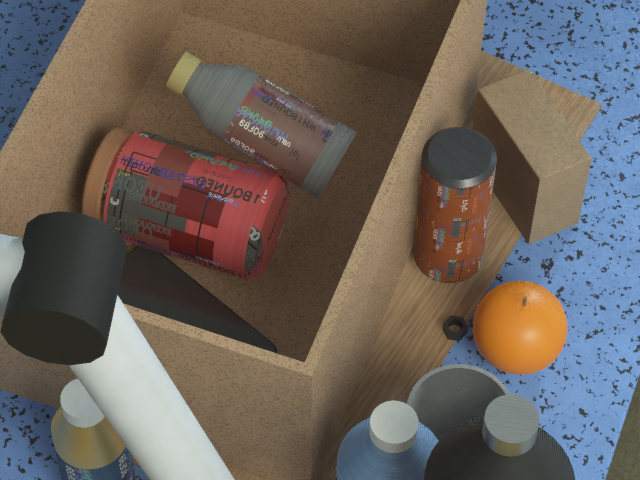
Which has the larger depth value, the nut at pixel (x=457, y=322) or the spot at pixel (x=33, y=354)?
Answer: The nut at pixel (x=457, y=322)
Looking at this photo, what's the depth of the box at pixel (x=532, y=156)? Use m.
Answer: ~1.45 metres
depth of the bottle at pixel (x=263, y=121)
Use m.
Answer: ~1.42 metres
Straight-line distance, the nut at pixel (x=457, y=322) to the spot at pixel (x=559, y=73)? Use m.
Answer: ~0.26 metres
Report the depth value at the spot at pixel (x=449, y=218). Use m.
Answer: ~1.41 metres
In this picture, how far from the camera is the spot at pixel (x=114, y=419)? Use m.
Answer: ~1.08 metres
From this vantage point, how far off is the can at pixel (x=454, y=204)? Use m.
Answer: ~1.40 metres
